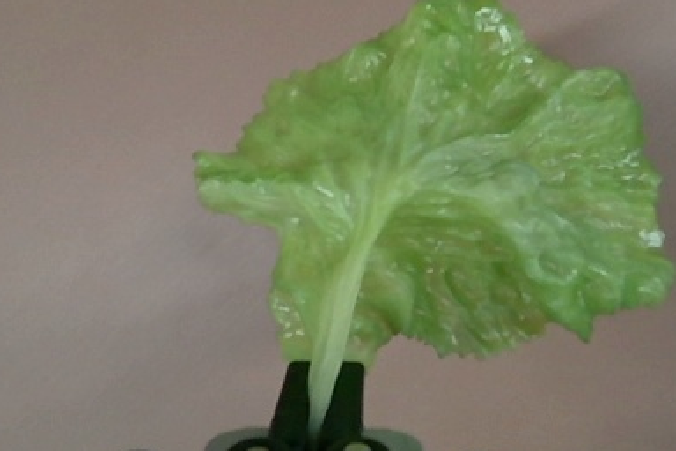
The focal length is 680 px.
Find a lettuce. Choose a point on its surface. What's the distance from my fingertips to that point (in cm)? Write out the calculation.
Where the fingertips would meet: pixel (323, 428), depth ≈ 16.4 cm
Lettuce: pixel (456, 184), depth ≈ 16.3 cm
Forward = object depth − fingertip depth = 16.3 − 16.4 = -0.1 cm
Right of the fingertips ≈ 3.2 cm
Down from the fingertips ≈ -5.9 cm
Distance = √(forward² + right² + down²) = √((-0.1)² + 3.2² + (-5.9)²) = 6.7 cm
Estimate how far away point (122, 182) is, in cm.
35.8
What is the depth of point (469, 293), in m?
0.163
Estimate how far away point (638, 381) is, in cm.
31.7
